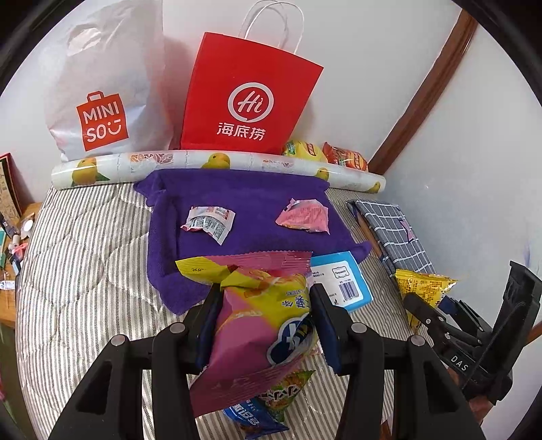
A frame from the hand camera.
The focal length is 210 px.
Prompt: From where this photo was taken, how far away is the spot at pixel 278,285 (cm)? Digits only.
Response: 9.3

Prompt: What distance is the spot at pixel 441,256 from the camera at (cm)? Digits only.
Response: 51.5

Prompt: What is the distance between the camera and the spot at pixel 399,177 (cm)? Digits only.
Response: 65.6

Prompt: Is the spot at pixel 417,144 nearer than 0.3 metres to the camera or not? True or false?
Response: false

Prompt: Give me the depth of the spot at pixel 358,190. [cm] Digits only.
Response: 56.9

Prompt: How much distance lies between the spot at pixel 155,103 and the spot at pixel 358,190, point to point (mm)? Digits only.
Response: 558

